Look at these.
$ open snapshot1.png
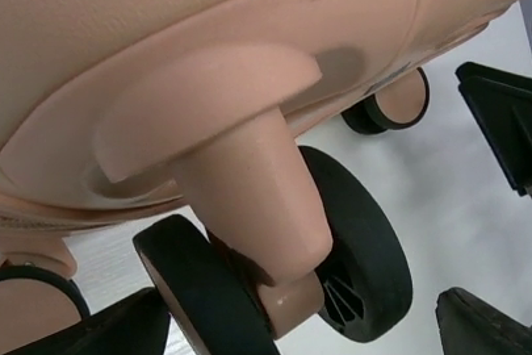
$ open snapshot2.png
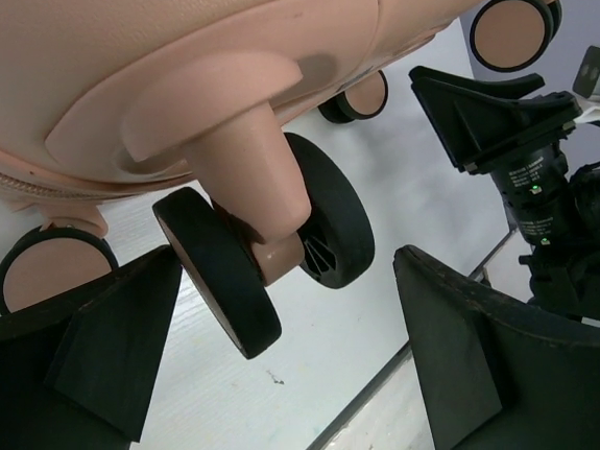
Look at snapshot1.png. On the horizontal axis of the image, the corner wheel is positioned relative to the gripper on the left.
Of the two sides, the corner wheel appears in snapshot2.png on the left.
